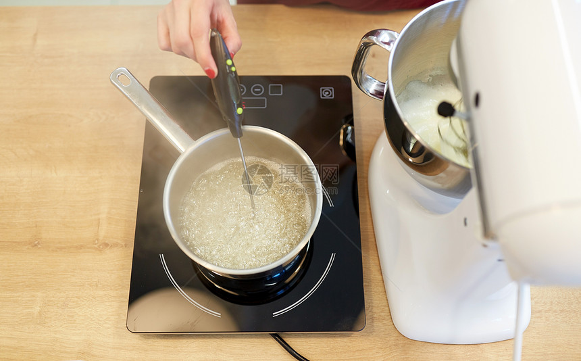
1. From pixel (x=17, y=223), how far is the saucepan handle @ (x=150, y=108)?
Around 24 cm
2. Can you tell me whether the metal thermometer probe or the saucepan handle @ (x=150, y=108) is closer to the camera?
The metal thermometer probe
3. How far back from the lens is the induction cooktop?
Around 69 cm
4. Work out which of pixel (x=558, y=255) and pixel (x=17, y=223) is closer to the camera.
Pixel (x=558, y=255)
